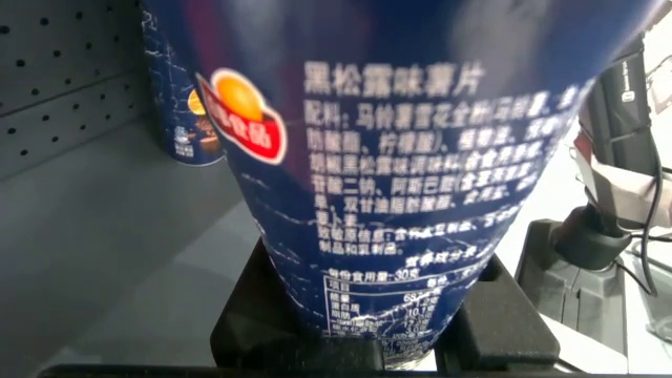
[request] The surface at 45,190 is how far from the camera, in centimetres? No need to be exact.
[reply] 29 centimetres
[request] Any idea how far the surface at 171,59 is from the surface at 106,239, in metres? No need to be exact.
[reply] 0.15 metres
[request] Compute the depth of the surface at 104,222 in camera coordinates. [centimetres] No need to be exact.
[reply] 29 centimetres
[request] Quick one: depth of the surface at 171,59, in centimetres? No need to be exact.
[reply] 27 centimetres
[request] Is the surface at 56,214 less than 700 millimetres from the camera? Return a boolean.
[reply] true
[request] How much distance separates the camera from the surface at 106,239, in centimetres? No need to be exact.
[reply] 28 centimetres
